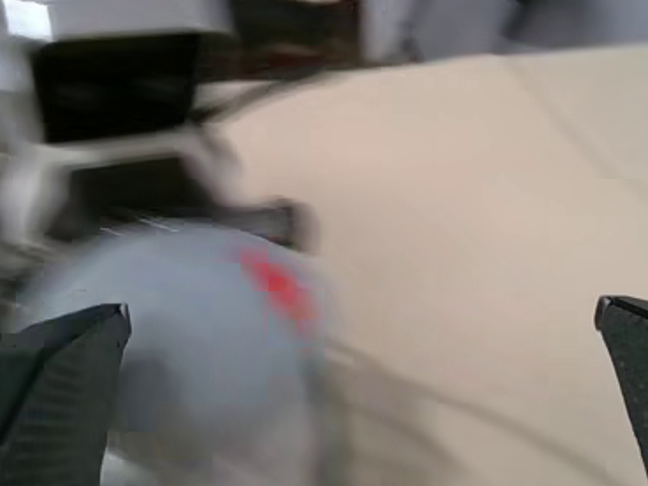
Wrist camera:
The camera sees the surface at (72, 65) at a depth of 5.5 inches.
From the viewpoint of this photo, the surface at (143, 374) is 4.0 inches away.
The surface at (374, 465) is farther from the camera than the surface at (192, 27) by 5.9 inches.
In this photo, of the surface at (7, 351) and the surface at (57, 148), the more distant one is the surface at (57, 148).
The surface at (32, 99) sits 6.0 inches from the camera.
The segment joining the surface at (374, 465) and the surface at (143, 374) has a length of 8.2 inches.
